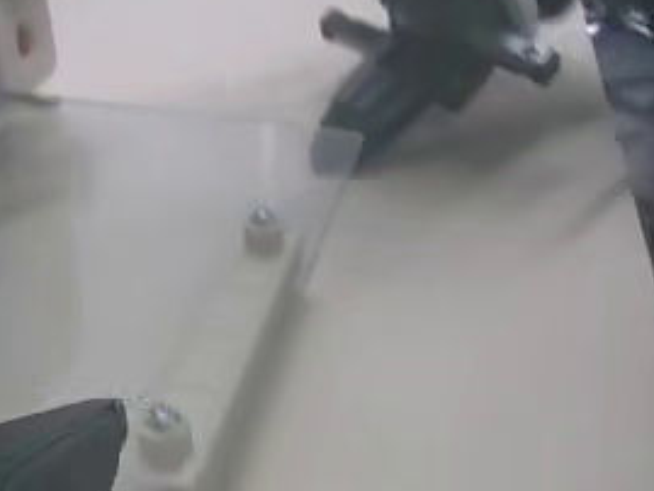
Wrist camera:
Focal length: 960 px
Between the surface at x=497, y=8 and the surface at x=40, y=438, which is further from where the shot was taken?
The surface at x=497, y=8
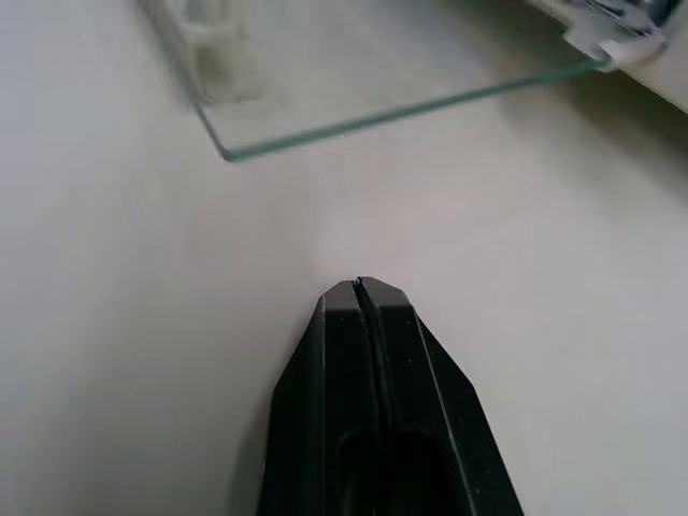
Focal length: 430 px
Between the surface at x=660, y=194 and the surface at x=395, y=337, which is further from where the shot was taken?
The surface at x=660, y=194
